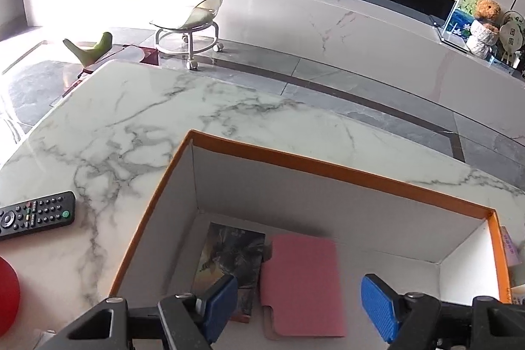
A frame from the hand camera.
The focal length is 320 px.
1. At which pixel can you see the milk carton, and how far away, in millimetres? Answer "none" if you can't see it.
none
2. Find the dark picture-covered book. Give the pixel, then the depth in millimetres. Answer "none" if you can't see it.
231,258, 282mm
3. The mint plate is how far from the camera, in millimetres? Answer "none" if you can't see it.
none
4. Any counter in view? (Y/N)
Y
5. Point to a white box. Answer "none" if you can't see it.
299,202
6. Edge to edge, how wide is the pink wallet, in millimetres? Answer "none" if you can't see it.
78
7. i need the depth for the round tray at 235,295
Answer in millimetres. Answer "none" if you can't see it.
none
